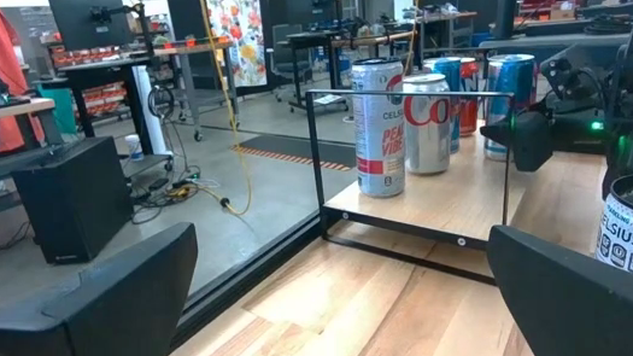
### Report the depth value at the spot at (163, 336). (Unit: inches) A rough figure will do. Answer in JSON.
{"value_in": 3}

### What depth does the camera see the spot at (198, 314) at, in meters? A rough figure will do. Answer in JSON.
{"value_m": 0.35}

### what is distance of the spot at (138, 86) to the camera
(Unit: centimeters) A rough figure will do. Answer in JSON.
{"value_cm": 259}

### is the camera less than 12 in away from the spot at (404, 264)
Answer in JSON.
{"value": false}

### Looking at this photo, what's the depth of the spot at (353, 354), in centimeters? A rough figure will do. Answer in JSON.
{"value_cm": 30}

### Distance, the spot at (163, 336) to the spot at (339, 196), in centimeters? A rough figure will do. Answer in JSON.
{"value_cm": 40}

